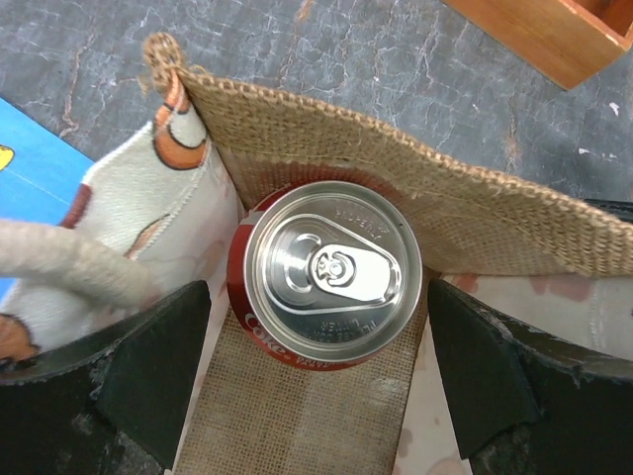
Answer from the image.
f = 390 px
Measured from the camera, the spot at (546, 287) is 0.138 metres away.
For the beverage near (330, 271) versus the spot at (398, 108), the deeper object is the spot at (398, 108).
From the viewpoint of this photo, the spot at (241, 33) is 0.244 metres away.
